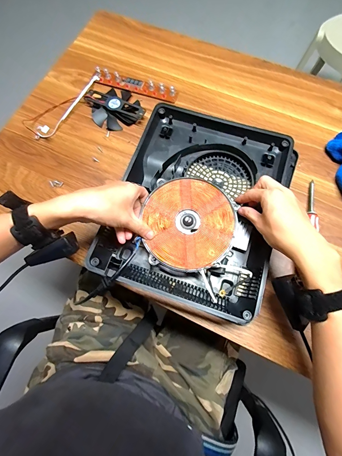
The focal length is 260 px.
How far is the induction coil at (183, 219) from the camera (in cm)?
43.3
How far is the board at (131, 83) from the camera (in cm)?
58.4
